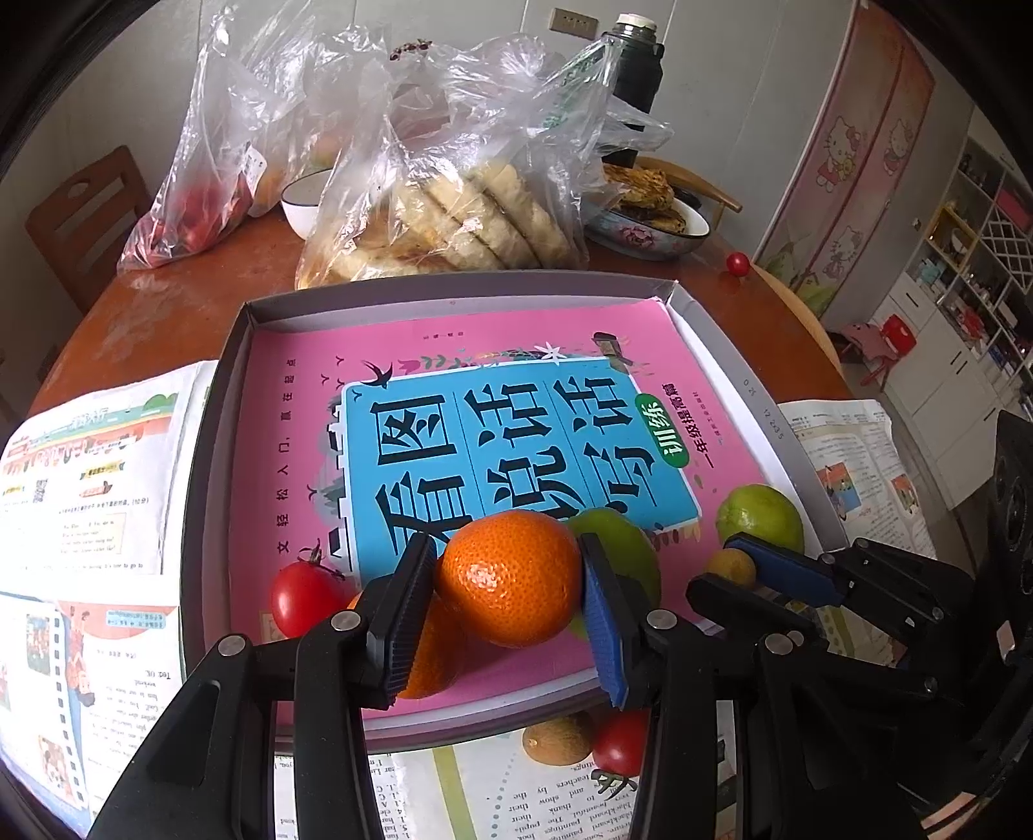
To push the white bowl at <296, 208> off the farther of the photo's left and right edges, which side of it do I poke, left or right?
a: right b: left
b: left
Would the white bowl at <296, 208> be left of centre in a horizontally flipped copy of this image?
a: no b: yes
a: no
